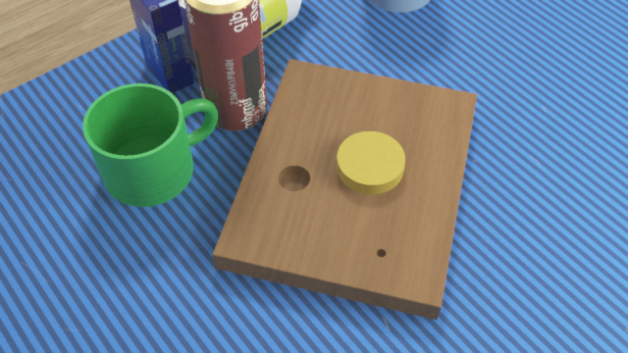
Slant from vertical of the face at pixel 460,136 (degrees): 90
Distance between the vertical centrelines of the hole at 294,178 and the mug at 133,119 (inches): 5
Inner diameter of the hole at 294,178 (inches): 1
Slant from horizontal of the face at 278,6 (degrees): 70
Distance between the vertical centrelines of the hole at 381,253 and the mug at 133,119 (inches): 8
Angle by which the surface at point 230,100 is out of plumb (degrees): 0
